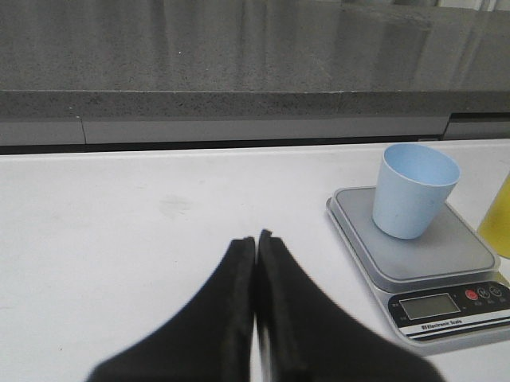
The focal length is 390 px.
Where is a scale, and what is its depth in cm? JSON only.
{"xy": [441, 292], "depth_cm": 38.3}
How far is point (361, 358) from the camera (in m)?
0.059
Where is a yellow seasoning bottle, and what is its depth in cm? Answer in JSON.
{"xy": [495, 227], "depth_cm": 45.8}
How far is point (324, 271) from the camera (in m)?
0.422
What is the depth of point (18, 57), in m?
0.587
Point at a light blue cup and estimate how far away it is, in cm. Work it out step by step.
Pixel: (399, 207)
Endpoints: (397, 237), (427, 147)
Apparent span = √((427 − 397)² + (237 − 147)²) = 95 px
Physical span ≈ 10.0 cm
Distance from the camera = focal length × physical span / apparent span = 390 × 10.0 / 95 = 41.1 cm
